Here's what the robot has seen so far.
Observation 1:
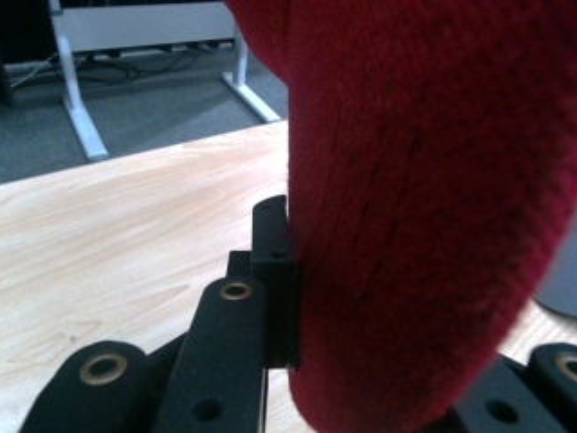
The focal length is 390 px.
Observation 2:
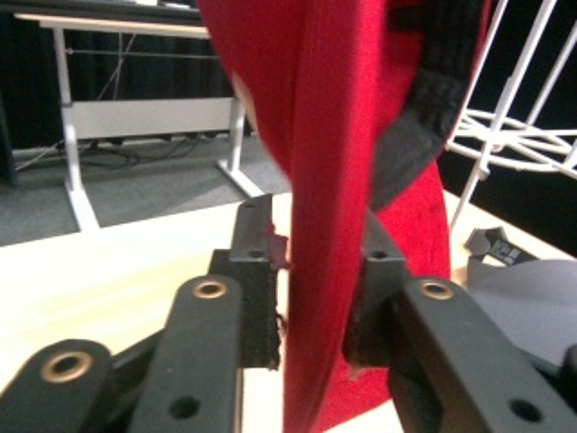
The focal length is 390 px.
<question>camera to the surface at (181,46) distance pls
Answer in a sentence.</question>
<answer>As far as I can tell, the surface at (181,46) is 178.6 centimetres from the camera.</answer>
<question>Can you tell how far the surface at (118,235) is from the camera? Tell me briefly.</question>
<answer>The surface at (118,235) is at a depth of 44.0 centimetres.</answer>
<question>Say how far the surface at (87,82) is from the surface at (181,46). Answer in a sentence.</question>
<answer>In the real scene, the surface at (87,82) and the surface at (181,46) are separated by 45.2 centimetres, point to point.</answer>
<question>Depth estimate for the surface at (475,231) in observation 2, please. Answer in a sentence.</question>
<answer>Seen from the camera, the surface at (475,231) in observation 2 lies at a depth of 54.5 centimetres.</answer>
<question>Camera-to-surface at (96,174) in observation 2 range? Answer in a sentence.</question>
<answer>Relative to the camera, the surface at (96,174) in observation 2 sits at a depth of 178.8 centimetres.</answer>
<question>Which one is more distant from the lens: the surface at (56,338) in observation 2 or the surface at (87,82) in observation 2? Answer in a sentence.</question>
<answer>Of the surface at (56,338) in observation 2 and the surface at (87,82) in observation 2, the more distant from the viewpoint is the surface at (87,82) in observation 2.</answer>
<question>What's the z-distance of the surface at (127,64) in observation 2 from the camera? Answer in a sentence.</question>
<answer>In camera coordinates, the surface at (127,64) in observation 2 has a depth of 170.1 centimetres.</answer>
